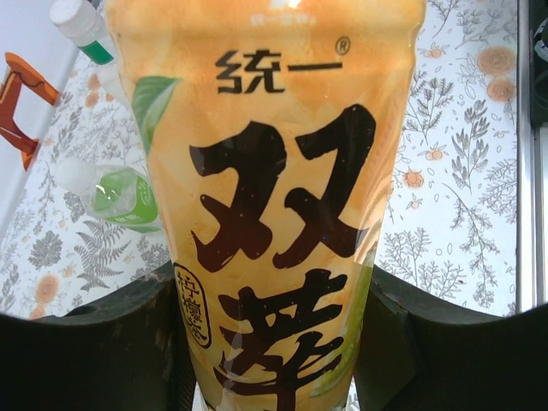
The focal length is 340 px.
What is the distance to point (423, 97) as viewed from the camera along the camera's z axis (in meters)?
0.401

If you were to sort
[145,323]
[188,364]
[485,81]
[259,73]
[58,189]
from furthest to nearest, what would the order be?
[58,189], [485,81], [188,364], [145,323], [259,73]

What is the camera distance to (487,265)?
0.328m

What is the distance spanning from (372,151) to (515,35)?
46.6cm

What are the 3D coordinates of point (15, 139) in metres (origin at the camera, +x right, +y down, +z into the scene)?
(-0.447, -0.118, 0.582)

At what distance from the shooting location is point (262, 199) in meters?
0.060

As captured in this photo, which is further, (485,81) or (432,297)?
(485,81)

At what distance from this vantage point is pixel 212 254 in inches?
2.62

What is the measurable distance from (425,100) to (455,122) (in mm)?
44

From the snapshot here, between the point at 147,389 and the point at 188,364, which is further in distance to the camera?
the point at 188,364

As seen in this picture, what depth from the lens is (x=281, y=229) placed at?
2.48 inches

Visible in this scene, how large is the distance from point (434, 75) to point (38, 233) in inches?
23.88

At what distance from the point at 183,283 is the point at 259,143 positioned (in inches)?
1.61

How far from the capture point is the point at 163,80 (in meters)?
0.054

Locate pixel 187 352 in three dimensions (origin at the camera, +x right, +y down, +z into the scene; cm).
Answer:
(-2.5, 4.5, 10.2)

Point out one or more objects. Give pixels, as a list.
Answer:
- clear bottle (81, 24)

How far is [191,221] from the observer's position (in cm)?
6.5

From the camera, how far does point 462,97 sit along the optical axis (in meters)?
0.387
